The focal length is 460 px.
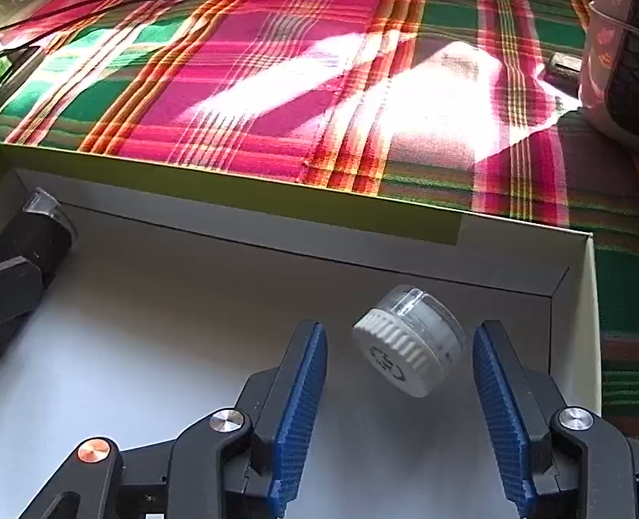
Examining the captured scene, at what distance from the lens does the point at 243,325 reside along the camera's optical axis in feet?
0.48

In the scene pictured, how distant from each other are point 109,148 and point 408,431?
18.6 cm

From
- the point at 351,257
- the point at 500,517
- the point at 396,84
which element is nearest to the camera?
the point at 500,517

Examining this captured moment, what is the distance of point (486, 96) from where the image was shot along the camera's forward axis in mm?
198

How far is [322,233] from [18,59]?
1.009 ft

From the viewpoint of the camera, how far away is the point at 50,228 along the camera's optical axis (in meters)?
0.15

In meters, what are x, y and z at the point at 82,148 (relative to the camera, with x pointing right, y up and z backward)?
(-0.125, 0.053, -0.210)

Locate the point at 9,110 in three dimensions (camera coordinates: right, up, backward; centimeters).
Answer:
(-21.9, 9.3, -25.0)

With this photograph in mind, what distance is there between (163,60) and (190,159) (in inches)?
3.92

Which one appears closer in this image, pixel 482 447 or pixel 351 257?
pixel 482 447

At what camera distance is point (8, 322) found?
0.15m

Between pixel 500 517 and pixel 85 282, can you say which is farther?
pixel 85 282

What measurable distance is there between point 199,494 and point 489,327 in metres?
0.08

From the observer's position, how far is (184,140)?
0.661 feet

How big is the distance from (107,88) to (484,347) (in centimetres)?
24.9

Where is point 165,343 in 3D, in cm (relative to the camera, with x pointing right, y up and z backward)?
(-5.2, -2.8, -14.5)

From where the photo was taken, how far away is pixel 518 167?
17.2 cm

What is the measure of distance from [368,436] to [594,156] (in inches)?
5.96

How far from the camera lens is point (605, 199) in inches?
6.21

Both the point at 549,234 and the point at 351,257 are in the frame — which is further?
the point at 351,257

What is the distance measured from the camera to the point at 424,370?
10.8 cm

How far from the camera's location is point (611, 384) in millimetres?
118

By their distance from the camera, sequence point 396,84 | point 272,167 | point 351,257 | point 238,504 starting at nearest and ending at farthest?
point 238,504, point 351,257, point 272,167, point 396,84
